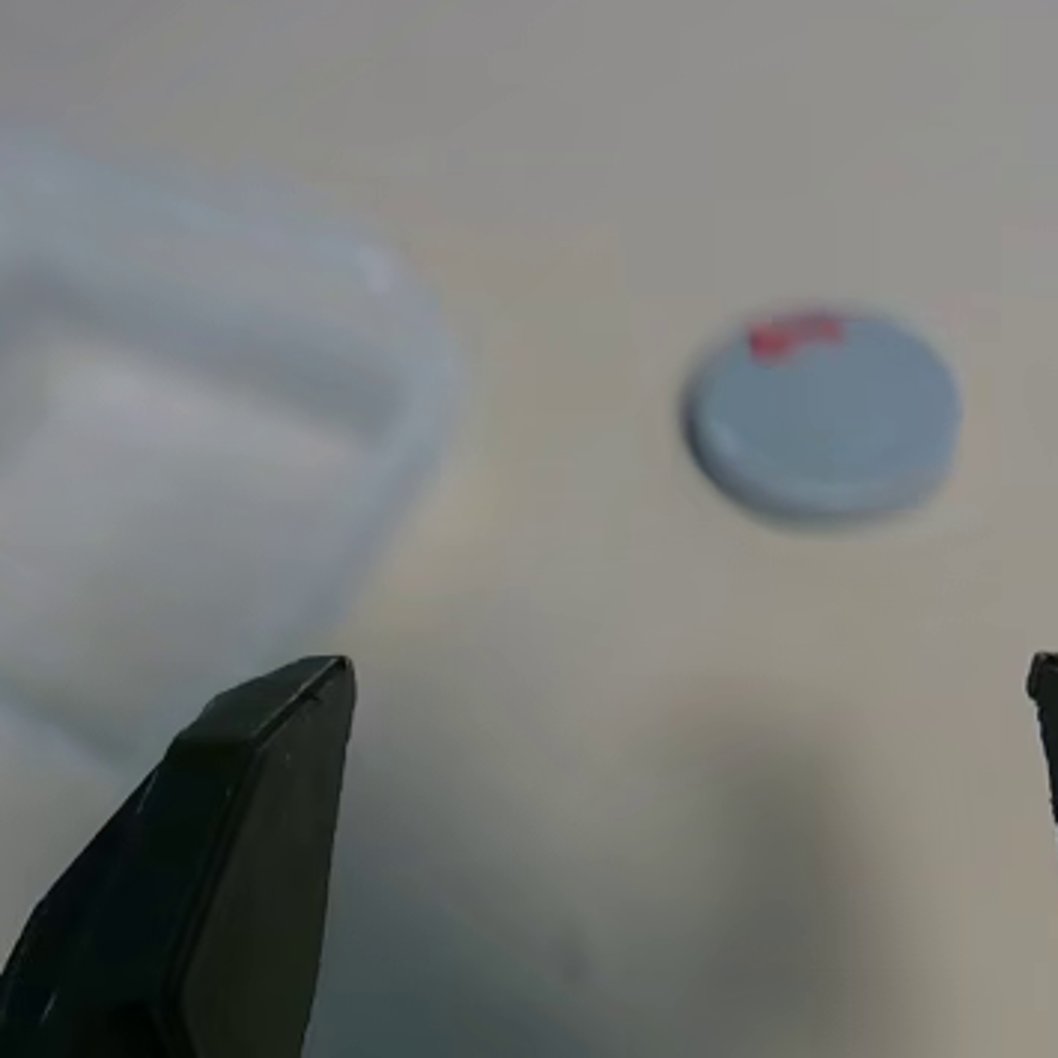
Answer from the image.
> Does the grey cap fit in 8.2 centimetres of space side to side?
Yes.
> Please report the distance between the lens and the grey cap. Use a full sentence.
Measured from the camera, the grey cap is 23.4 centimetres away.
